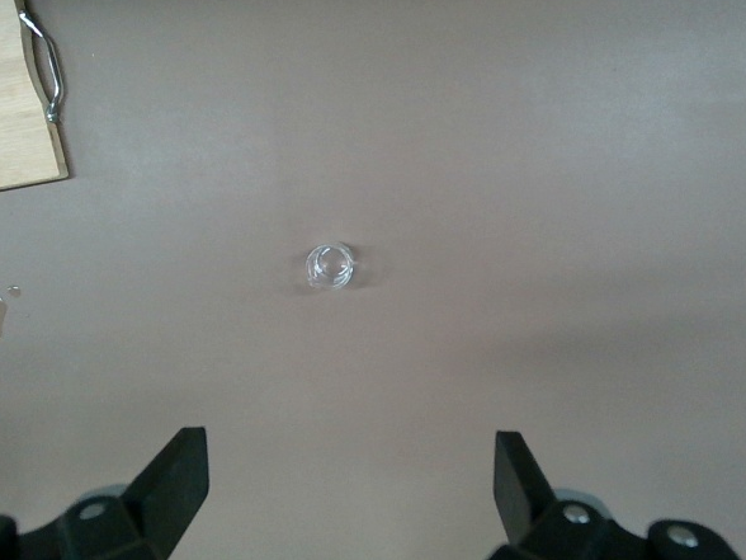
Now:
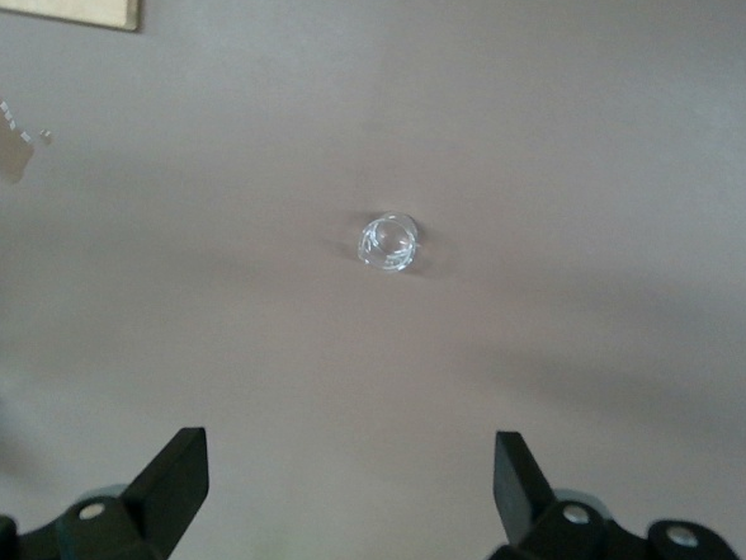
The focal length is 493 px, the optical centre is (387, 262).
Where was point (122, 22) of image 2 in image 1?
[56, 173]
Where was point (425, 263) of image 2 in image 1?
[367, 275]
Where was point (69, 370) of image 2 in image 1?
[93, 492]
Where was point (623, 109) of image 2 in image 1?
[466, 104]
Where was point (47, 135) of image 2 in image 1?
[15, 288]
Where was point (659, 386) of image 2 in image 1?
[585, 301]
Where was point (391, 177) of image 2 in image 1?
[314, 217]
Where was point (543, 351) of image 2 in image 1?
[486, 309]
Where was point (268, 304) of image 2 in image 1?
[252, 359]
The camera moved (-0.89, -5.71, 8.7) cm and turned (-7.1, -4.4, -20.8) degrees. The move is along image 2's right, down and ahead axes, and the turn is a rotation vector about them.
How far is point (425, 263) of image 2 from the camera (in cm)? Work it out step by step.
In image 1: (367, 275)
Lens distortion: small
With the camera's turn undone = (367, 275) rotated by (7.1, 4.4, 20.8) degrees = (412, 214)
Shift in y = 214 − 263 = -49 px
Pixels from centre = 214 − 262 = -48 px
Depth = (focal length × move down − pixels from centre × move ahead) ÷ shift = (493 × (-5.71) − (-48) × 8.7) ÷ (-49) = (-2815.03 − (-417.6)) ÷ (-49) = -2397.43 ÷ (-49) = 48.9 cm
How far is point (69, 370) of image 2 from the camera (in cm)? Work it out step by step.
In image 1: (93, 492)
Lens distortion: small
With the camera's turn undone = (93, 492) rotated by (7.1, 4.4, 20.8) degrees = (104, 313)
Shift in y = 313 − 370 = -57 px
Pixels from centre = 313 − 262 = 51 px
Depth = (focal length × move down − pixels from centre × move ahead) ÷ shift = (493 × (-5.71) − 51 × 8.7) ÷ (-57) = (-2815.03 − 443.7) ÷ (-57) = -3258.73 ÷ (-57) = 57.2 cm
